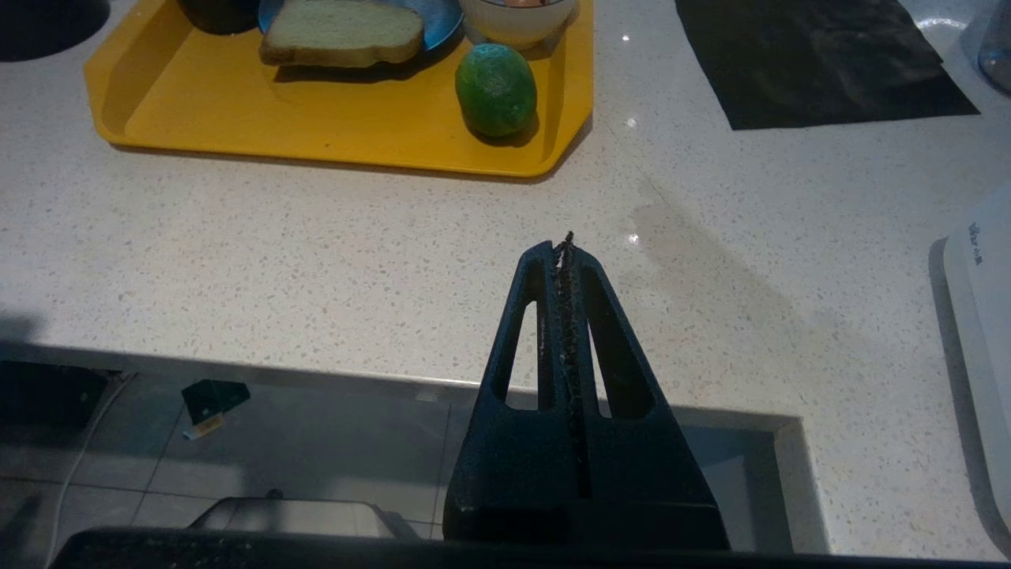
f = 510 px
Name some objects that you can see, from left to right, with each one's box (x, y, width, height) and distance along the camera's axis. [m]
1. yellow tray: [85, 0, 508, 177]; 0.460 m
2. bread slice: [259, 0, 164, 68]; 0.439 m
3. green lime: [456, 43, 80, 95]; 0.371 m
4. black cloth: [676, 0, 303, 130]; 0.504 m
5. white appliance: [944, 185, 67, 344]; 0.335 m

